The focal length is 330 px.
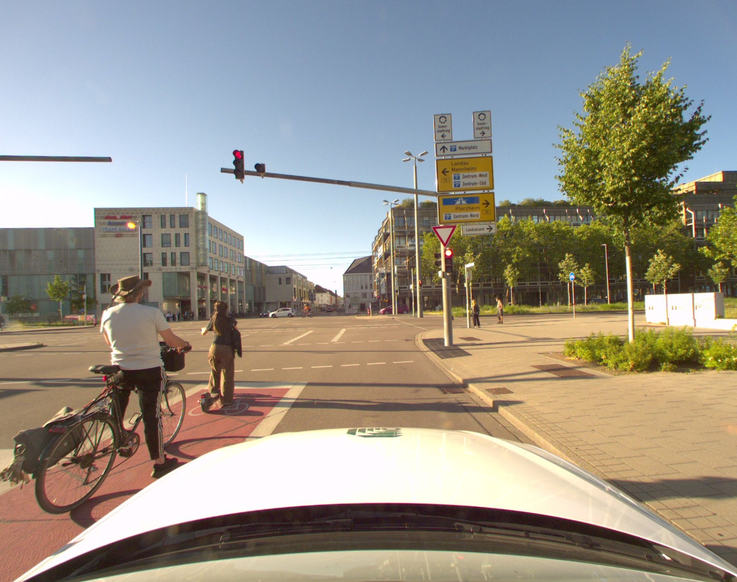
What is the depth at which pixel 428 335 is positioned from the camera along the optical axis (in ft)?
48.1

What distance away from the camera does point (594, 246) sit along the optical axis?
59.7 meters

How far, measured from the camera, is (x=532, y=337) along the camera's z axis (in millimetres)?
12314

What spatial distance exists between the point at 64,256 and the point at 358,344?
7347 centimetres

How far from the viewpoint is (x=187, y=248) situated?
6206 centimetres

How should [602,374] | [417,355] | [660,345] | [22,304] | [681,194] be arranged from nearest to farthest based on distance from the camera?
[602,374], [660,345], [681,194], [417,355], [22,304]

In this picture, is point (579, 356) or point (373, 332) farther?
point (373, 332)

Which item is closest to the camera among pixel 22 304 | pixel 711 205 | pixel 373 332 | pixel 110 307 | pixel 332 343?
pixel 110 307

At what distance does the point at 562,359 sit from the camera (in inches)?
300

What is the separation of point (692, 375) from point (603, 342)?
2175mm

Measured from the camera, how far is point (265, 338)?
15.3m

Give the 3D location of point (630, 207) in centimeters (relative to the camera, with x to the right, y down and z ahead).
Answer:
(578, -180, 733)

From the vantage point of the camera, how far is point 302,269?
37138 millimetres

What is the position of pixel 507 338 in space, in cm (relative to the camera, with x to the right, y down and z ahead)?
(520, 177, 1224)

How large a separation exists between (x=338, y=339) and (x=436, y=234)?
19.7ft

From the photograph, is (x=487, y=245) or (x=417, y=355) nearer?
(x=417, y=355)

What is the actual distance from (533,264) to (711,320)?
197 ft

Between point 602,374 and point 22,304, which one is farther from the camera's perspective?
point 22,304

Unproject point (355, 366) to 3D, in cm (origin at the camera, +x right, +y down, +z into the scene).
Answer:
(-32, 181, 789)

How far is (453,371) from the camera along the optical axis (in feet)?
23.3

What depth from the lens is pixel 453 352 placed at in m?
9.58

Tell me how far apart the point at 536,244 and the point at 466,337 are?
6087 cm

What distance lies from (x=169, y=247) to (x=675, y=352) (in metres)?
70.6
